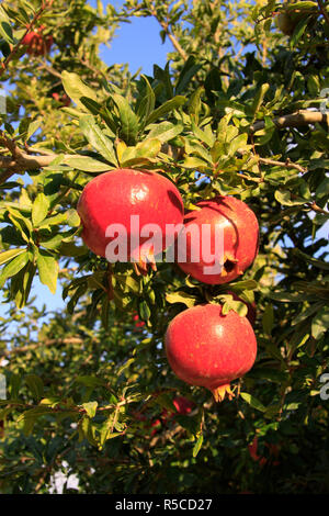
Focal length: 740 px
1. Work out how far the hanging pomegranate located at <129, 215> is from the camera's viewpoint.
That's 23.6 inches.
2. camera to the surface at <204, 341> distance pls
26.3 inches or so.
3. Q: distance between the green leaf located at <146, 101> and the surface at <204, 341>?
It comes to 8.8 inches.
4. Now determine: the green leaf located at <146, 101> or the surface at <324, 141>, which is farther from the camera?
The surface at <324, 141>.
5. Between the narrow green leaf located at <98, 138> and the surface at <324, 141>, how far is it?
About 10.7 inches, straight-line.
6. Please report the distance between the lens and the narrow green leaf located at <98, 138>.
Around 25.6 inches.
